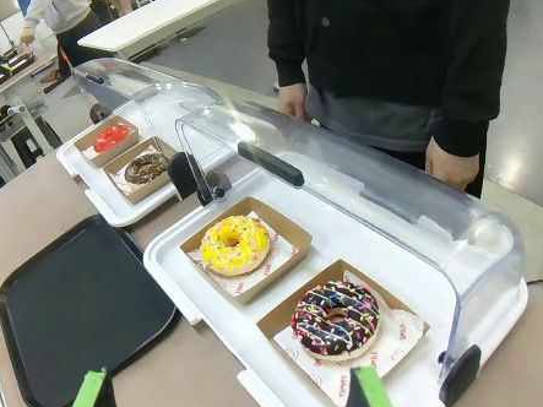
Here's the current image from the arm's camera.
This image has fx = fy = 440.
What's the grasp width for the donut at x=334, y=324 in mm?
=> The width across the donut at x=334, y=324 works out to 92 mm.
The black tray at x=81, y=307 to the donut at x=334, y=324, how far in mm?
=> The distance separating the black tray at x=81, y=307 and the donut at x=334, y=324 is roughly 395 mm.
